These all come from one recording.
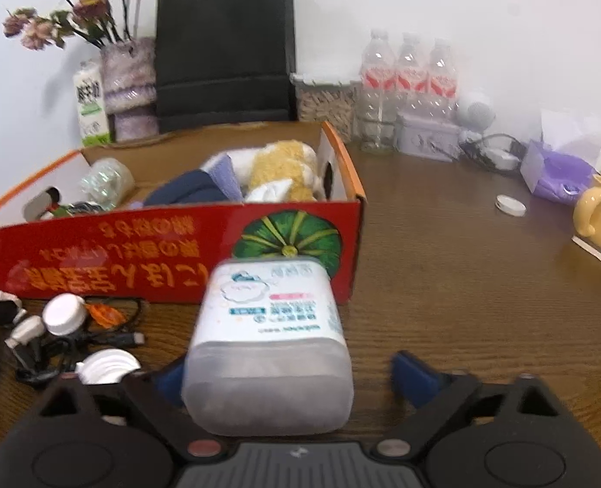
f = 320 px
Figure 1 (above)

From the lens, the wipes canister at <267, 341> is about 11.8 cm away.
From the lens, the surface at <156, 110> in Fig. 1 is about 54.5 cm away.
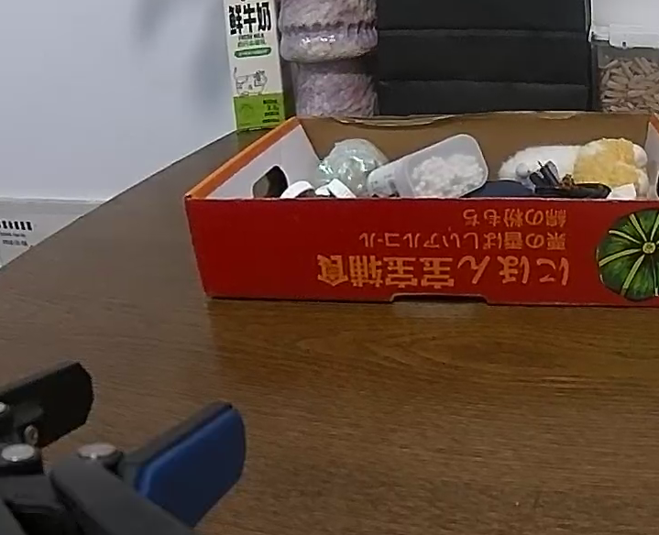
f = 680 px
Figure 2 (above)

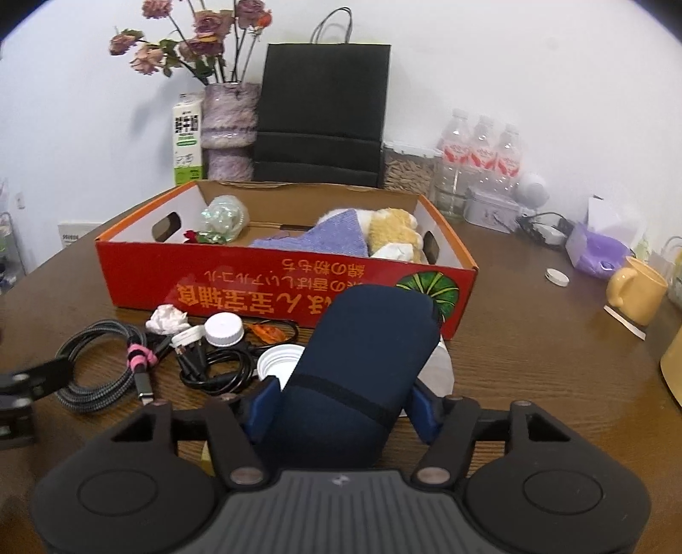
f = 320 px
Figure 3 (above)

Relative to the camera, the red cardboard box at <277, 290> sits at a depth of 24.1 cm.
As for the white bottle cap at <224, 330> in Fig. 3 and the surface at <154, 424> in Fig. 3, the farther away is the white bottle cap at <224, 330> in Fig. 3.
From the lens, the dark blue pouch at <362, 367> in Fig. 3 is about 13.5 cm away.
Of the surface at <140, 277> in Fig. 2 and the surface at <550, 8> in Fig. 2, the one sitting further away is the surface at <550, 8> in Fig. 2.
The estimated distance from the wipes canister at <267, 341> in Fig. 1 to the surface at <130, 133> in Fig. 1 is 63.1 cm.
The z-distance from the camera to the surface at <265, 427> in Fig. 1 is 11.4 cm.
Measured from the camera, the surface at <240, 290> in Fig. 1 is 14.6 cm away.
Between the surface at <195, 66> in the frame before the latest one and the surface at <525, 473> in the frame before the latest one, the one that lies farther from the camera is the surface at <195, 66> in the frame before the latest one.
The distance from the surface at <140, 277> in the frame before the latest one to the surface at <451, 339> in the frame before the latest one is 26.0 cm.
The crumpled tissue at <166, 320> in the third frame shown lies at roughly 22.8 cm from the camera.
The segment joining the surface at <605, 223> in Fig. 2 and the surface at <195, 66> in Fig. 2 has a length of 85.0 cm.
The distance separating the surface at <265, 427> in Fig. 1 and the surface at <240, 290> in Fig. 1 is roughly 6.3 cm.
